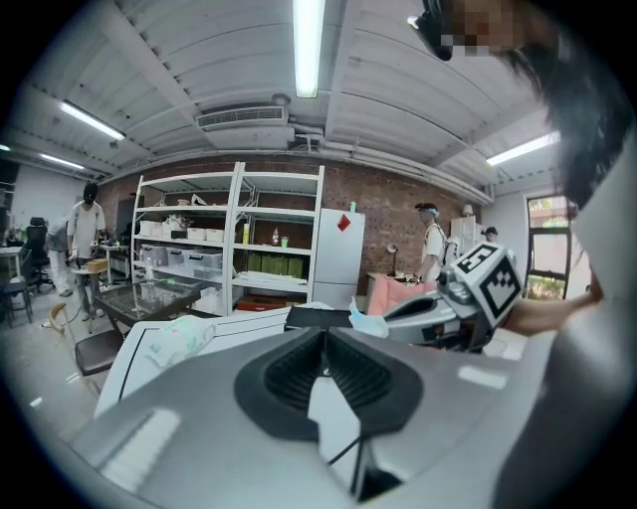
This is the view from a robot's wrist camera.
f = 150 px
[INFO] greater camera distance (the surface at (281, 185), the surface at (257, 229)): surface at (257, 229)
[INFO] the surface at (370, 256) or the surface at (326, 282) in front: surface at (326, 282)
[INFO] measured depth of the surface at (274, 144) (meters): 1.9
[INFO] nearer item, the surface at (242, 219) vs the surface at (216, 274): surface at (216, 274)
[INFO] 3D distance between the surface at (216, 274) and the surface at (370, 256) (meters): 2.2
